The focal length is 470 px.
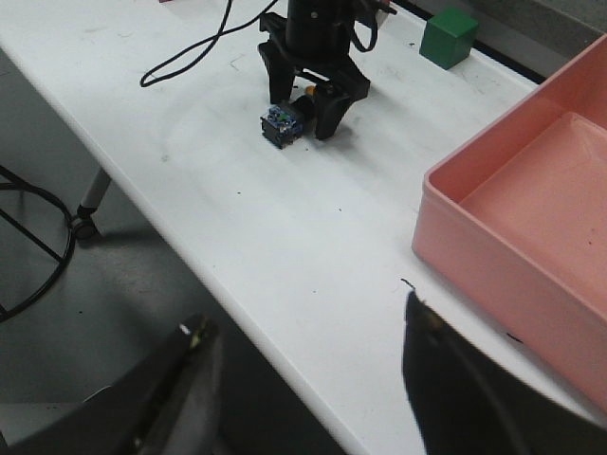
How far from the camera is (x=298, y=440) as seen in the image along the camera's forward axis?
102.3 centimetres

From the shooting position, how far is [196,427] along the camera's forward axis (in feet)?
0.310

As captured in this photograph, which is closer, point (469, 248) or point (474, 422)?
point (474, 422)

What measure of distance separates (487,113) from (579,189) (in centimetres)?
13.7

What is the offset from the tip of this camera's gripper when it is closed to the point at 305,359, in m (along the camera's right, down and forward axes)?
(0.001, 0.086, 0.267)

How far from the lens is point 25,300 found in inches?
46.74

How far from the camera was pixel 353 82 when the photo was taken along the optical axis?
0.453m

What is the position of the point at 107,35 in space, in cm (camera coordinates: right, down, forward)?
(-25.8, -24.2, 63.0)

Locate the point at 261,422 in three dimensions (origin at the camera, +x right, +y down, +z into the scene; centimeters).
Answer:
(-8.7, 45.7, 104.2)

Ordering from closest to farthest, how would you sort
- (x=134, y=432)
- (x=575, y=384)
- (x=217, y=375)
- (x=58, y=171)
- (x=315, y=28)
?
(x=134, y=432), (x=217, y=375), (x=575, y=384), (x=315, y=28), (x=58, y=171)

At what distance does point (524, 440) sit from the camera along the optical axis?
6.1 centimetres

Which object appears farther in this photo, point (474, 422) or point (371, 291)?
point (371, 291)

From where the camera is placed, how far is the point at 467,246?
0.372 m

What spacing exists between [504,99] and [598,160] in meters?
0.129

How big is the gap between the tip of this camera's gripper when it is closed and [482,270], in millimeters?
296

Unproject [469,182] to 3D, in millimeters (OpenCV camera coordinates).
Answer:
(166, -33, 460)

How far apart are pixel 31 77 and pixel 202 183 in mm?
282

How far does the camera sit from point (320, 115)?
493 millimetres

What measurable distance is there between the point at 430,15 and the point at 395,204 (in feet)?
1.142

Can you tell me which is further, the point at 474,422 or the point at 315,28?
the point at 315,28

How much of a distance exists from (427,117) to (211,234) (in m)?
0.294

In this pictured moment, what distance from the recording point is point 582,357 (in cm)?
34.4

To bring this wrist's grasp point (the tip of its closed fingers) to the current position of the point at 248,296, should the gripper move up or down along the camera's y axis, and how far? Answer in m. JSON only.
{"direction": "down", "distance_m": 0.039}

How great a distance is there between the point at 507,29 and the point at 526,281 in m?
0.386

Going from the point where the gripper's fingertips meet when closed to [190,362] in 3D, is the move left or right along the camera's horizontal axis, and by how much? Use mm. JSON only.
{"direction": "left", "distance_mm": 24}

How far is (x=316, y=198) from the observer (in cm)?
48.4

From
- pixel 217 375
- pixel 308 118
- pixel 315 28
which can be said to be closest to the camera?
pixel 217 375
